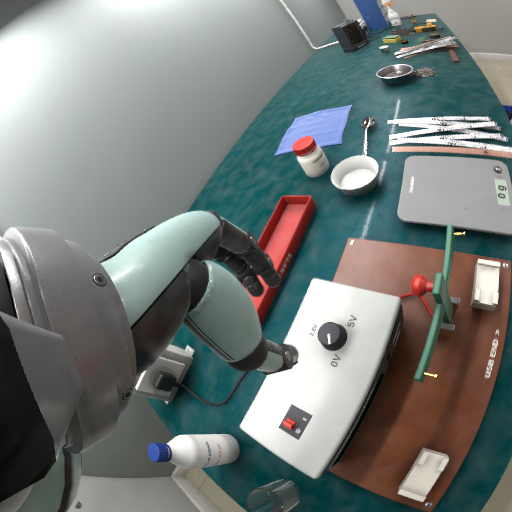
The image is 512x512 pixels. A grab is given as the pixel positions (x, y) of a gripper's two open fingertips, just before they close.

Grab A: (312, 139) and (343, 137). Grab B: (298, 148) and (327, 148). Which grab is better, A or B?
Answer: B

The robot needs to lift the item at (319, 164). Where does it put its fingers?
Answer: [[294, 161], [323, 145]]

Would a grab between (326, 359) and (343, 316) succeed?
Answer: Yes

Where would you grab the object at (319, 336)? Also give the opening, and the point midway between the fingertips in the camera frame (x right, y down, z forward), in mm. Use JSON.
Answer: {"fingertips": [[319, 355], [348, 319]], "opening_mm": 50, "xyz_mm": [85, 89, 242]}

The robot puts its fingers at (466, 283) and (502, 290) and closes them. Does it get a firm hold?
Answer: Yes

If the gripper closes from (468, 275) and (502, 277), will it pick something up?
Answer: Yes

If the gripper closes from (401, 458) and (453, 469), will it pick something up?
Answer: Yes

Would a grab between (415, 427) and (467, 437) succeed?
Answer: No

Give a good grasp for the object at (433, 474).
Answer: [[403, 466], [443, 478]]

